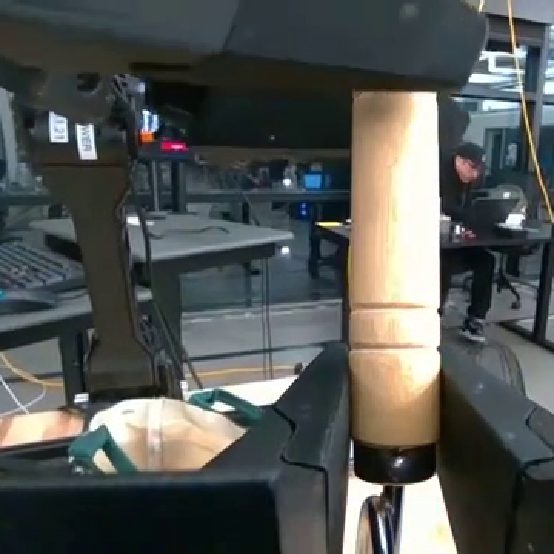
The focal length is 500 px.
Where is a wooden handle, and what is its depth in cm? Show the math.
Location: (393, 279)
Opposite edges: (349, 271), (437, 270)
Size in the image = sqrt((437 - 349)^2 + (271 - 270)^2) = 88 px
Real size ≈ 1.6 cm
Distance = focal length * real size / size in the image = 500 * 1.6 / 88 = 9.1 cm
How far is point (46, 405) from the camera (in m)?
2.297
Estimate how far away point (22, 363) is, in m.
2.681
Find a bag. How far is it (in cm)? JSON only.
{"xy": [154, 433], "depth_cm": 44.6}
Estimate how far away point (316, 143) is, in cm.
13.7
